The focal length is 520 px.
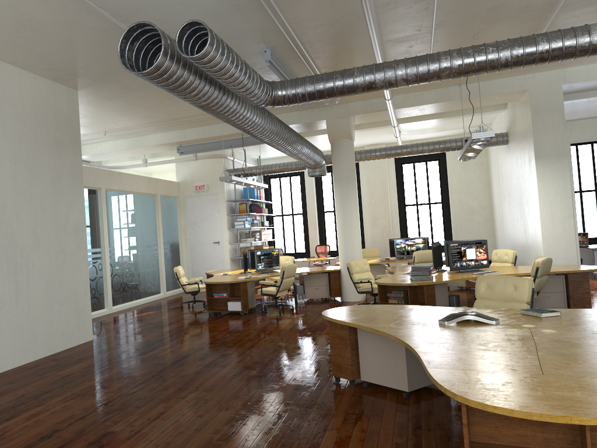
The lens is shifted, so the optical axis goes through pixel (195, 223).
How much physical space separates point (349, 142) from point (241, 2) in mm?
6412

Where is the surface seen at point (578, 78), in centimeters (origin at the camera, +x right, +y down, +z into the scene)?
(727, -276, 981)

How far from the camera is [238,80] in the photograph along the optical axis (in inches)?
228

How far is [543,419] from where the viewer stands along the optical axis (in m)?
2.42

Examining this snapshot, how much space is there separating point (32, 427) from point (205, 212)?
11.9 m

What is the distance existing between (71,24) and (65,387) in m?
4.45

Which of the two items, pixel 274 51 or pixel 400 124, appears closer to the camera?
pixel 274 51

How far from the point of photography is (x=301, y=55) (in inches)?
317

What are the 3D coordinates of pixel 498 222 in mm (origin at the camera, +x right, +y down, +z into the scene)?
(8958, -43, 15288)

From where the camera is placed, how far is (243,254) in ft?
39.8

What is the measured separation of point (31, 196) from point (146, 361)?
3063 millimetres

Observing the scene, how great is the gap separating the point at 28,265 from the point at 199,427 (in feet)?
13.9

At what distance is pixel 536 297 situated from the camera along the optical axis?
878 centimetres

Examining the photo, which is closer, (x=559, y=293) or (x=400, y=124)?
(x=559, y=293)

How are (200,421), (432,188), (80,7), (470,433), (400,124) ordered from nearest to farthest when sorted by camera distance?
(470,433) → (200,421) → (80,7) → (400,124) → (432,188)

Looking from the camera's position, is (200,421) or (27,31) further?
(27,31)

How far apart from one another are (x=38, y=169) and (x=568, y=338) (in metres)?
6.98

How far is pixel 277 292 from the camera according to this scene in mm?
10534

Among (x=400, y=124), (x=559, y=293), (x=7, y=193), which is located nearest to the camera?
(x=7, y=193)

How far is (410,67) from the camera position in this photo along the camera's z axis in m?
6.25

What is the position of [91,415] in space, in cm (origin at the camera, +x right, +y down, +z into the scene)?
(-102, 188, 509)

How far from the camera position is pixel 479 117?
14121 mm

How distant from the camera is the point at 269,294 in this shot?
34.9ft
